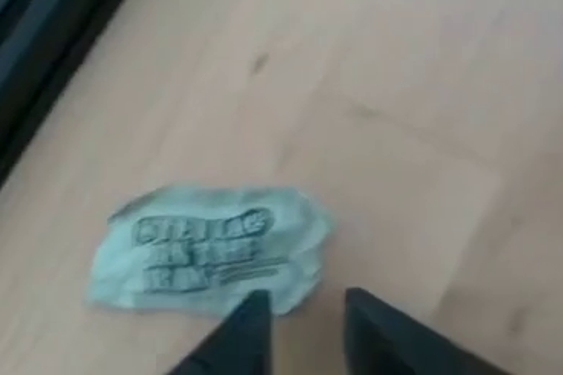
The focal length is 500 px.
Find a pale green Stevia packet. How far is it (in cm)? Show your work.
Pixel: (208, 242)
Opposite edges: (97, 250), (322, 253)
Apparent span = sqrt((322 - 97)^2 + (253 - 250)^2) = 225 px
Real span: about 5.3 cm
Distance from the camera = focal length * real span / apparent span = 500 * 5.3 / 225 = 11.8 cm
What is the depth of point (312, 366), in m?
0.105
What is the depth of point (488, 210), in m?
0.107
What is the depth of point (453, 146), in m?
0.112
